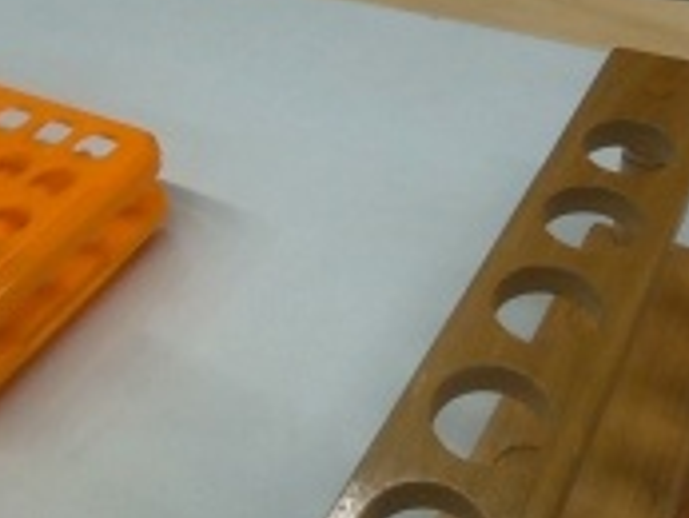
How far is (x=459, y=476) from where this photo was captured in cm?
15.9

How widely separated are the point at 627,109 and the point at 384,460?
123mm

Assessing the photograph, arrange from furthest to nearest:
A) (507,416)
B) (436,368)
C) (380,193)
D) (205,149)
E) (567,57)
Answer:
(567,57) → (205,149) → (380,193) → (507,416) → (436,368)

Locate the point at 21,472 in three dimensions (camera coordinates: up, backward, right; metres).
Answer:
(-0.066, -0.267, -0.100)

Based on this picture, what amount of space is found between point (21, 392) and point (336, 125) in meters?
0.175

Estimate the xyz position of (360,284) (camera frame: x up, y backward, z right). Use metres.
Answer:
(-0.009, -0.312, 0.005)

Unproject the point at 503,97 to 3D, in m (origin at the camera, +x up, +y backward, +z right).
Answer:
(0.072, -0.386, 0.070)

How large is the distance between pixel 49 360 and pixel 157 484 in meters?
0.067

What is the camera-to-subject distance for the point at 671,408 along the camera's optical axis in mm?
248

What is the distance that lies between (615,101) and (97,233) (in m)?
0.177

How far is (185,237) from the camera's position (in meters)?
0.338

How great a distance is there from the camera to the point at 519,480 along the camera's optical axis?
0.520ft

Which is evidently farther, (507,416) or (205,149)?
(205,149)

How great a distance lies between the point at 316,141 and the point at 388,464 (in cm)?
23.1

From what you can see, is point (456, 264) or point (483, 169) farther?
point (483, 169)

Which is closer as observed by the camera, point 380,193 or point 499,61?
point 380,193

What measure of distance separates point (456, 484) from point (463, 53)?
29.3 cm

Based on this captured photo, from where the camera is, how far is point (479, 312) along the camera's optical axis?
0.609 ft

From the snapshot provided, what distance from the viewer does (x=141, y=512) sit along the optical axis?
0.837 feet

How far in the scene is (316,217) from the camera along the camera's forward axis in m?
0.341

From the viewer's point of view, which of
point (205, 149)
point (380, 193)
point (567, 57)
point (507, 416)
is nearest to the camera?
point (507, 416)

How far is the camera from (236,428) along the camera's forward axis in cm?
27.3

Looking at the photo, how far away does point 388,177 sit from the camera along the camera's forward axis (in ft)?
1.161
